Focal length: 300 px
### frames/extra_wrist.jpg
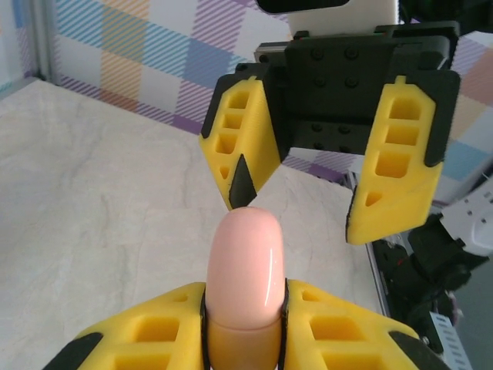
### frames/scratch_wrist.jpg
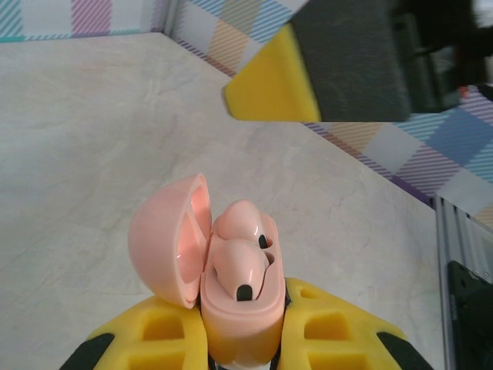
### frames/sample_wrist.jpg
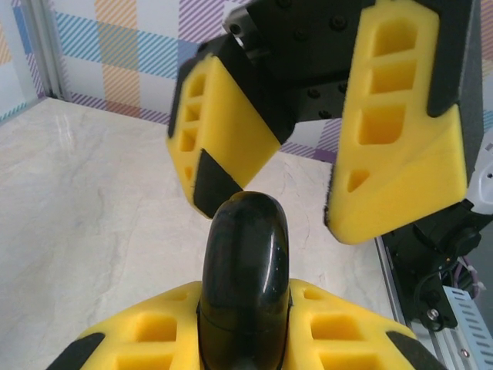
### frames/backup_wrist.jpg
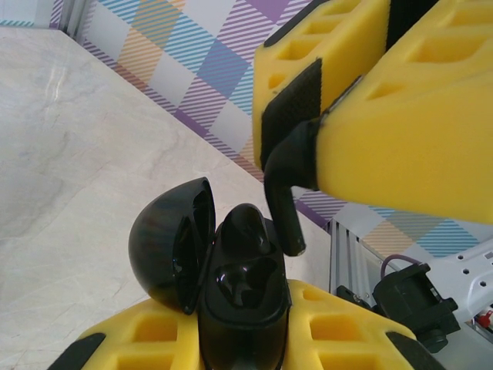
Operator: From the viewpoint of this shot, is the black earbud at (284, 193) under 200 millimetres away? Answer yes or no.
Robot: Yes
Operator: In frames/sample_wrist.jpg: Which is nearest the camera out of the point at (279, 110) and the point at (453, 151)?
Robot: The point at (453, 151)
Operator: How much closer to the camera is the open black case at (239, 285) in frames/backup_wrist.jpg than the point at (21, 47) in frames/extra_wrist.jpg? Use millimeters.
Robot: 521 millimetres
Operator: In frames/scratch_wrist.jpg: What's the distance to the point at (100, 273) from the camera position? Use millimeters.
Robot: 255 millimetres
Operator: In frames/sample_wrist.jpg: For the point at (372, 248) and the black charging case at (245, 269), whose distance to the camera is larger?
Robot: The point at (372, 248)
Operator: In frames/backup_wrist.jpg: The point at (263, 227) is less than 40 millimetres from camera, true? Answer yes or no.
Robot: No
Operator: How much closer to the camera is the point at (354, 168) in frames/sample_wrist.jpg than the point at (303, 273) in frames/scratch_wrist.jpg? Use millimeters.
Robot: 265 millimetres
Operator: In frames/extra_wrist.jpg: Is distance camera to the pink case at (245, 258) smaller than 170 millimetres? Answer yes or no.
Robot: Yes
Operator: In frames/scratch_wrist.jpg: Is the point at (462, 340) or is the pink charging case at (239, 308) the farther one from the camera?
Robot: The point at (462, 340)
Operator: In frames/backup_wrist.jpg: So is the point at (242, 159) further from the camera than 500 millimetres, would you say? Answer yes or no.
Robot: Yes
